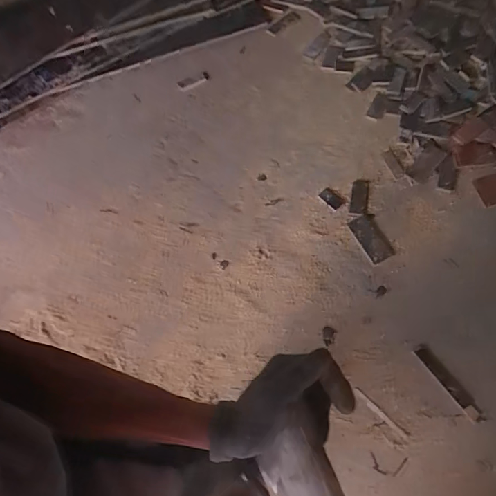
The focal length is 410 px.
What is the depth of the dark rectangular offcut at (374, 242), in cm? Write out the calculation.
Edges: (357, 215), (386, 260)
True size ≈ 20.5 cm
Size in pixels = √((386 - 357)² + (260 - 215)²) = 54 px
Depth = focal length × true size / size in pixels = 410 × 20.5 / 54 = 155.6 cm
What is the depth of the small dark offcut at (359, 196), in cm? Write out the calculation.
Edges: (361, 179), (357, 214)
True size ≈ 14.6 cm
Size in pixels = √((361 - 357)² + (214 - 179)²) = 35 px
Depth = focal length × true size / size in pixels = 410 × 14.6 / 35 = 171.0 cm
